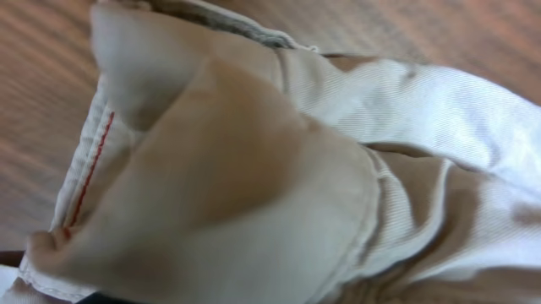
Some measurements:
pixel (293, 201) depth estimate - 76 mm.
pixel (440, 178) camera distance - 95 mm.
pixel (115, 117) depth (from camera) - 86 mm.
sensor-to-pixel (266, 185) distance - 74 mm.
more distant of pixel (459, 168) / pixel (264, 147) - Pixel (459, 168).
